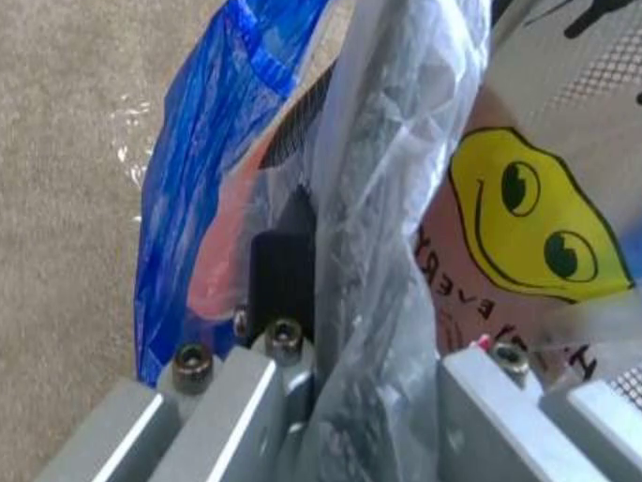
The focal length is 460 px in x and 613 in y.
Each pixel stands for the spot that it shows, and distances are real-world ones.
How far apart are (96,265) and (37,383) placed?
8.7 cm

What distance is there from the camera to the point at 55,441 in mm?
348

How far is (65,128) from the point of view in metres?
0.42

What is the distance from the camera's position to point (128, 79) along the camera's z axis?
0.46m

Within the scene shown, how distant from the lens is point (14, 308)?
1.173 ft

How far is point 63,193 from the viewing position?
398mm

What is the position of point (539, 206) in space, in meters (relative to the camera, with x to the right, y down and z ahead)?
(0.100, -0.012, 0.223)

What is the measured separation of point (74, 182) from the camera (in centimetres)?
40.5

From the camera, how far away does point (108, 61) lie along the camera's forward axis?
455 millimetres

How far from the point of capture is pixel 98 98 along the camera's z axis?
1.439 ft

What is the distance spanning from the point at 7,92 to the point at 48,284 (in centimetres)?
15.1

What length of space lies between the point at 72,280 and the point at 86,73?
0.17 meters

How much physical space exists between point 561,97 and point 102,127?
1.285 feet

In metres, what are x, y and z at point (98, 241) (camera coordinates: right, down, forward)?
(-0.204, 0.000, 0.402)

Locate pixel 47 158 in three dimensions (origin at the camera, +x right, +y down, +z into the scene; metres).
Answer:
(-0.256, -0.058, 0.401)

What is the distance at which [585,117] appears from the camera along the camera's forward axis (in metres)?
0.21
